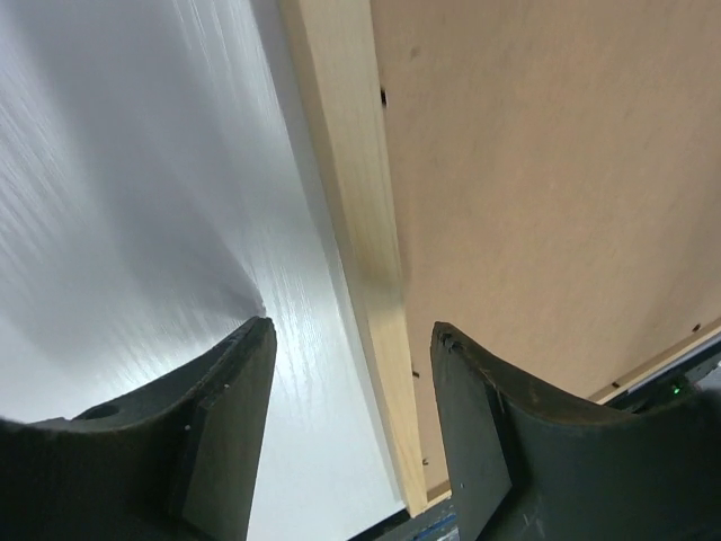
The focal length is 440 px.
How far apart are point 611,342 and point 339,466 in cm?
20.4

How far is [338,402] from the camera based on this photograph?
0.205 metres

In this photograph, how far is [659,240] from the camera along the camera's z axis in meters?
0.235

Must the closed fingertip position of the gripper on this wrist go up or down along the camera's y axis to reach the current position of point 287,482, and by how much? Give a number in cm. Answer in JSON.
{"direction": "down", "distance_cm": 9.5}

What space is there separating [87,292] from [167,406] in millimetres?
57

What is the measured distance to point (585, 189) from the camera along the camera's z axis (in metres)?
0.176

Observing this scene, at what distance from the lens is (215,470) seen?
3.43 inches

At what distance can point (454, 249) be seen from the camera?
0.163m

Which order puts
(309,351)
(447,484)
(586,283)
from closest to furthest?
(309,351)
(586,283)
(447,484)

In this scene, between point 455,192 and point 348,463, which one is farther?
point 348,463

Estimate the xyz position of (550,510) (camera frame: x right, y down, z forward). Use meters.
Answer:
(0.027, 0.034, 0.063)

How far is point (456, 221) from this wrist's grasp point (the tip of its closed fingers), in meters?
0.051

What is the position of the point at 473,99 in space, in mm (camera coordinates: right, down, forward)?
(32, -49, 124)

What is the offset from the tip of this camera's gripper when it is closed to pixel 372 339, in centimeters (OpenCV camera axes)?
(0.7, 0.7, 1.9)

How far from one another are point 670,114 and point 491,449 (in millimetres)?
160

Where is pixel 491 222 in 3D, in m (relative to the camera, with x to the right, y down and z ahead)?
(0.048, -0.019, 0.163)

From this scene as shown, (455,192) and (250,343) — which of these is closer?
(250,343)

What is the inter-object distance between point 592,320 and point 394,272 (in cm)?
17.4

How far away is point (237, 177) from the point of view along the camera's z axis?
0.112 metres

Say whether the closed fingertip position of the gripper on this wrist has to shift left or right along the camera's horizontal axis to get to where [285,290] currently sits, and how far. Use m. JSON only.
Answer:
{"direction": "left", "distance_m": 0.022}

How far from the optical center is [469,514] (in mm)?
99

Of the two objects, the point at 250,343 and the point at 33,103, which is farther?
the point at 250,343

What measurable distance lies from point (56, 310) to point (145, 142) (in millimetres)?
53

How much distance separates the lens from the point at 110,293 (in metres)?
0.118

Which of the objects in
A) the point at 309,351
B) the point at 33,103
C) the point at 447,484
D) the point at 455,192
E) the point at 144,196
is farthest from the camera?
the point at 447,484

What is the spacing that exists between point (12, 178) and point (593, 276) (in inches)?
9.31

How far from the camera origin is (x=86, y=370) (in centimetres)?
13.0
